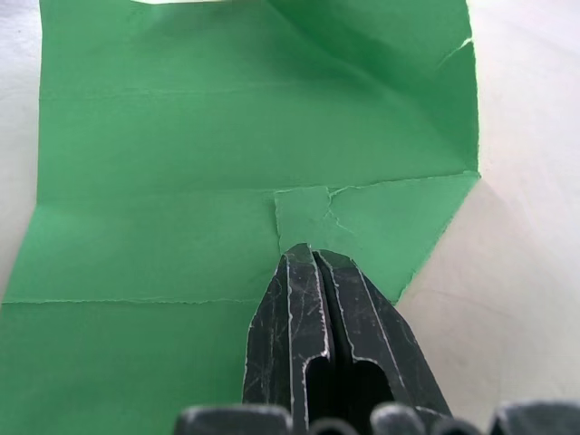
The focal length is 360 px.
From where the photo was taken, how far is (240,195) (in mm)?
122

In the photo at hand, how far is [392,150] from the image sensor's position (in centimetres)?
13.1

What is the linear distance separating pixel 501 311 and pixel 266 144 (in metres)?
0.096

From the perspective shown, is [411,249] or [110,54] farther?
[110,54]

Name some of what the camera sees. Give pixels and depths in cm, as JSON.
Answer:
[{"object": "paper", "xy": [227, 137], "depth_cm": 13.6}]

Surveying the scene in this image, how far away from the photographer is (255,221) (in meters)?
0.115

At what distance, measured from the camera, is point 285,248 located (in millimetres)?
107

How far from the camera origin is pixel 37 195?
0.412 feet

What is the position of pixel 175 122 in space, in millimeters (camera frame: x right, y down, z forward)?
(-45, -36, 139)

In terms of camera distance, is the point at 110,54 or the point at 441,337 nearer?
the point at 441,337

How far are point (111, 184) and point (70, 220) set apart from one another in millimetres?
18

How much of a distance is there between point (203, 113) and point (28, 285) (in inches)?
3.32

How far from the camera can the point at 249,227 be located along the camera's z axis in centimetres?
11.4

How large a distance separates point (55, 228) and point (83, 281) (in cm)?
2.4

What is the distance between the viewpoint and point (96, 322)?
0.328ft

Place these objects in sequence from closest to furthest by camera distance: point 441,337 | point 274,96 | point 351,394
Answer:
1. point 351,394
2. point 441,337
3. point 274,96

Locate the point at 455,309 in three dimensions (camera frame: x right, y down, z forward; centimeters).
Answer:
(5.0, 2.9, 10.6)

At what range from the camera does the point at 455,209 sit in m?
0.121
